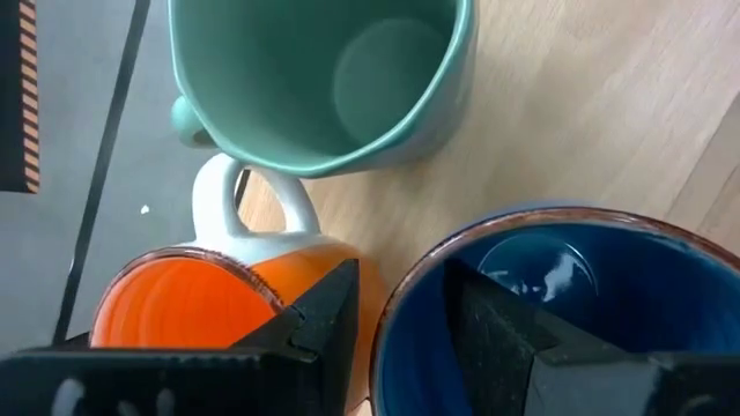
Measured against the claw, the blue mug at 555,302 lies right.
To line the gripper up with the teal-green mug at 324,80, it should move 1 inch left and 2 inches up.
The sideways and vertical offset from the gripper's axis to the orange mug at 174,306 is 3 inches left and 1 inch down.
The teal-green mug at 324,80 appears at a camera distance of 7 inches.
